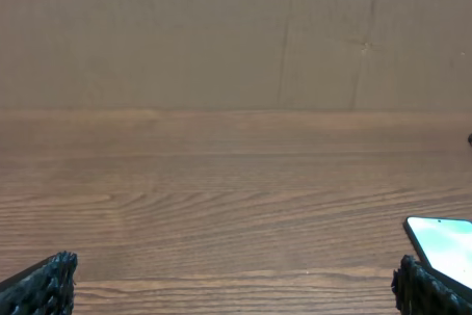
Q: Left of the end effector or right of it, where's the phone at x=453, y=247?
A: Right, as far as I can tell.
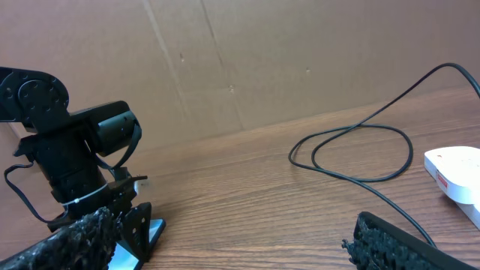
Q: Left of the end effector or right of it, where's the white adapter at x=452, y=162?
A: Right, as far as I can tell.
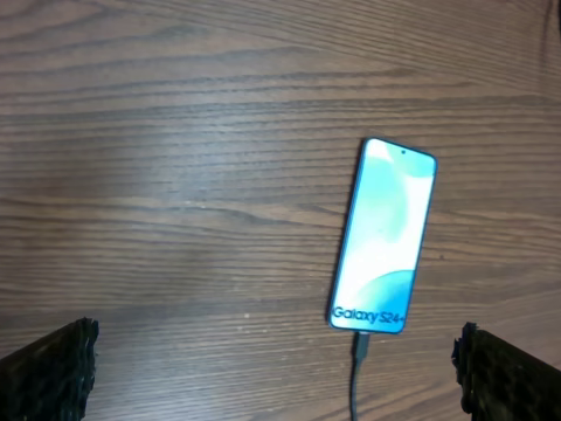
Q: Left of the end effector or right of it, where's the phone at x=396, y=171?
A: Right, as far as I can tell.
